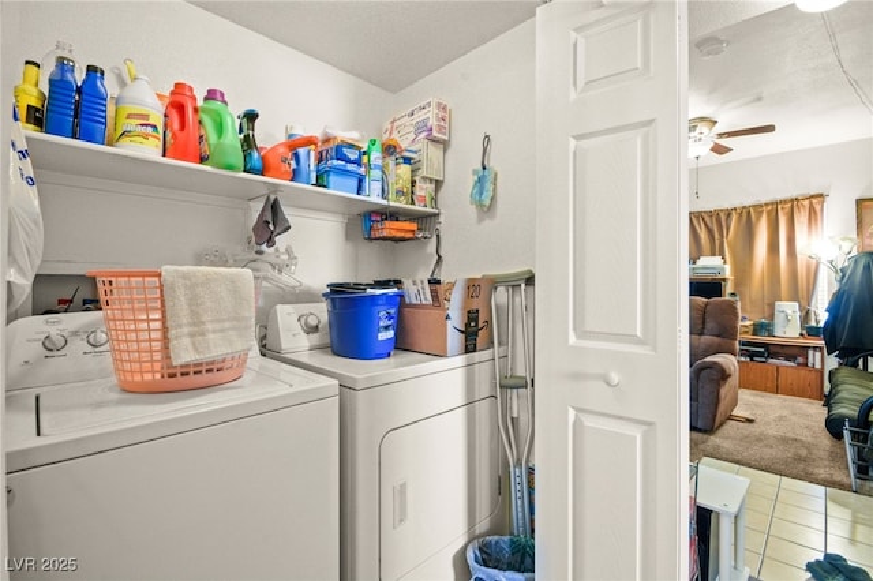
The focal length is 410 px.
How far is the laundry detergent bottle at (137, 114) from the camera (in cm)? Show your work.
Endpoints: (130, 59), (123, 148)
Actual span ≈ 28.8 cm
Span in the image = sqrt((130 - 123)^2 + (148 - 59)^2) = 89 px
Distance = focal length * actual span / span in the image = 410 * 28.8 / 89 = 132.7 cm
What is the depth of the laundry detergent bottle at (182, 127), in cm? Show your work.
Endpoints: (182, 81), (182, 160)
Actual span ≈ 28.0 cm
Span in the image = 160 - 81 = 79 px
Distance = focal length * actual span / span in the image = 410 * 28.0 / 79 = 145.3 cm
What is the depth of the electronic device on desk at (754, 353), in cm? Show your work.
Endpoints: (739, 352), (769, 354)
Actual span ≈ 36.6 cm
Span in the image = sqrt((769 - 739)^2 + (354 - 352)^2) = 30 px
Distance = focal length * actual span / span in the image = 410 * 36.6 / 30 = 500.2 cm
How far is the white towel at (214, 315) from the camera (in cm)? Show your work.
Endpoints: (208, 266), (208, 362)
Actual span ≈ 25.6 cm
Span in the image = 362 - 266 = 96 px
Distance = focal length * actual span / span in the image = 410 * 25.6 / 96 = 109.3 cm
